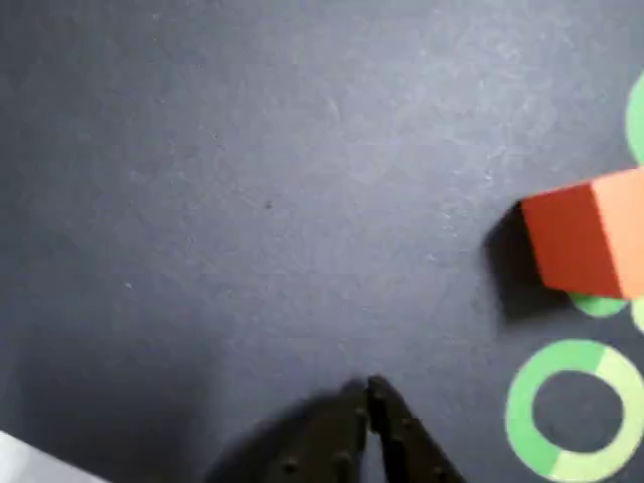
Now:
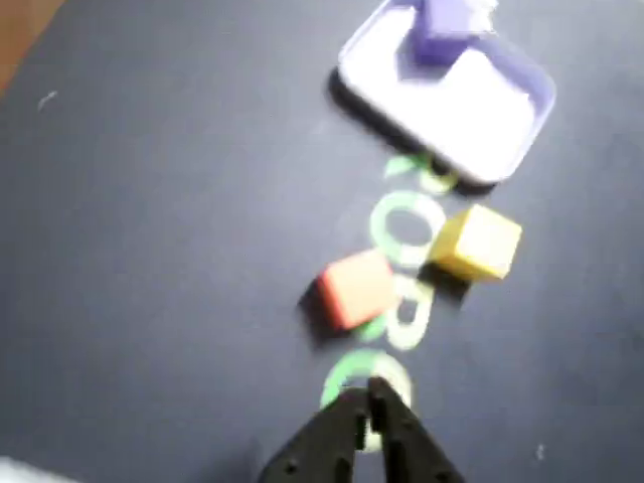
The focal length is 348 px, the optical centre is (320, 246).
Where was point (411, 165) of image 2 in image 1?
out of view
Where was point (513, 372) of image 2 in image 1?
out of view
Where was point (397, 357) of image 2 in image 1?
[635, 356]
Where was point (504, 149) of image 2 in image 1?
out of view
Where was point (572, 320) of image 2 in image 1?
out of view
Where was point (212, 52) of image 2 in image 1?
out of view
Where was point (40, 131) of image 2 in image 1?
out of view
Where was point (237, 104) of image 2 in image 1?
out of view
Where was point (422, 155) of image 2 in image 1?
out of view
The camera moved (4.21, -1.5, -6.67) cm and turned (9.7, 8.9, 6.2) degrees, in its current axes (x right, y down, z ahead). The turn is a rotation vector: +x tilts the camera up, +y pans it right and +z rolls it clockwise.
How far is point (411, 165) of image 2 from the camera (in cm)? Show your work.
Same point in image 1: out of view, so can't triangulate
Depth ~ 19.6 cm
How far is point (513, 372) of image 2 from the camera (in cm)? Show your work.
Same point in image 1: out of view, so can't triangulate
Depth ~ 19.0 cm
